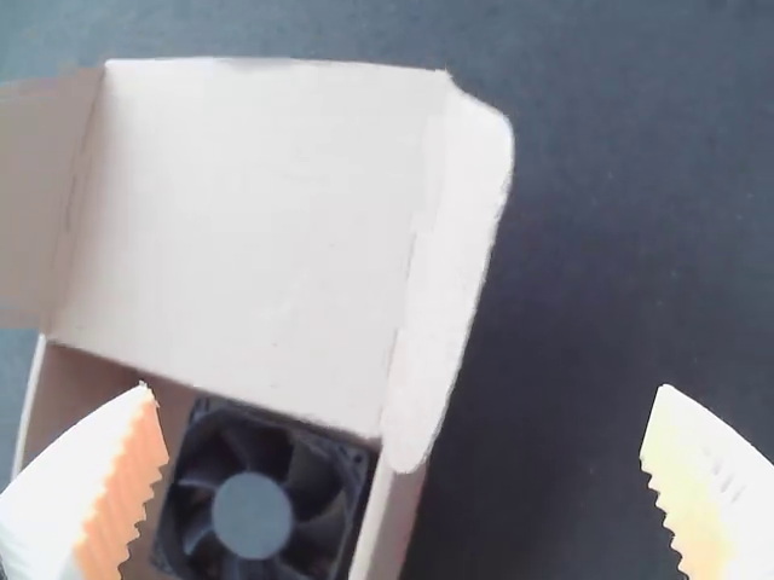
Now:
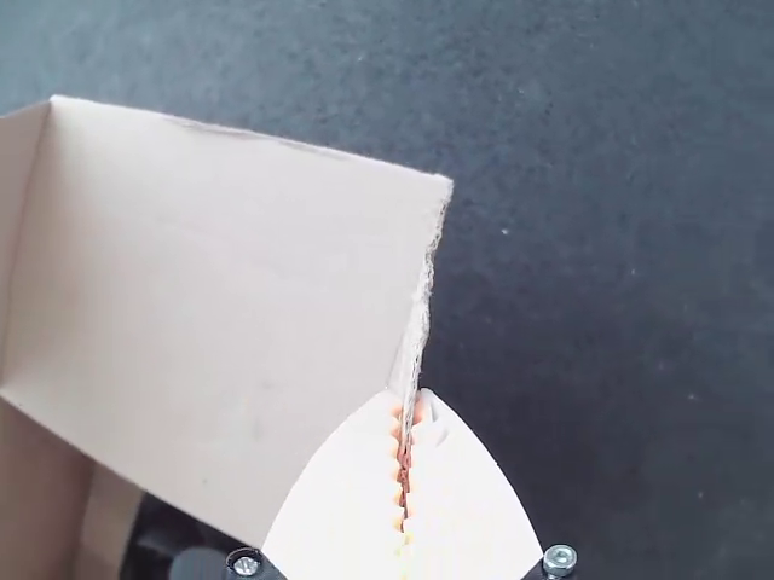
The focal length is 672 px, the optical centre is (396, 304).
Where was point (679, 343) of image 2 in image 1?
[647, 245]
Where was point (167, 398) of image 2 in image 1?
[222, 294]
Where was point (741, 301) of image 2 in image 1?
[697, 206]
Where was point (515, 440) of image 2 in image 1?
[517, 340]
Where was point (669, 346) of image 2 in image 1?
[639, 248]
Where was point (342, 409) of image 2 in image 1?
[378, 271]
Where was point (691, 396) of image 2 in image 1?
[665, 288]
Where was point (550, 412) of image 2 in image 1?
[545, 313]
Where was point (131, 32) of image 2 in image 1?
[136, 44]
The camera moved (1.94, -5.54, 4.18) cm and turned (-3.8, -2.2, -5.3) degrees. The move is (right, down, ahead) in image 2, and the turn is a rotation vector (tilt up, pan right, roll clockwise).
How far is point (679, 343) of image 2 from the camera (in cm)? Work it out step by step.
Match in image 1: (647, 245)
Lens distortion: too large to triangulate
Estimated depth: about 26.8 cm
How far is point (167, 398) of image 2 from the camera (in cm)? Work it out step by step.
Match in image 1: (222, 294)
Lens distortion: too large to triangulate
Estimated depth: about 20.1 cm
